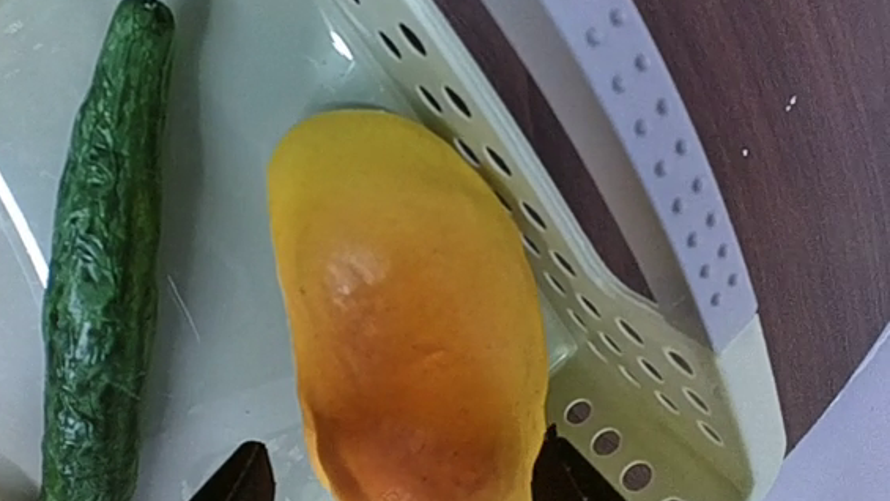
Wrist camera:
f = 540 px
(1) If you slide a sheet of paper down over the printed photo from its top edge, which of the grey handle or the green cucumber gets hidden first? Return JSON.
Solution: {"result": "the grey handle"}
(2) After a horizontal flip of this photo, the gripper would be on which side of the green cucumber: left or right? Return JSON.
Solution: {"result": "left"}
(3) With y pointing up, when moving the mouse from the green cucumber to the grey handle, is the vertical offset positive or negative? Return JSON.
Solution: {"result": "positive"}
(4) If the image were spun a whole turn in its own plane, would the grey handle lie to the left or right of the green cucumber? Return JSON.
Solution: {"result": "right"}
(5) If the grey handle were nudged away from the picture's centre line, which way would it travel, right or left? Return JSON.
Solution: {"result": "right"}
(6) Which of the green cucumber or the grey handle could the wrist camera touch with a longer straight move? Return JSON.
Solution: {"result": "the green cucumber"}
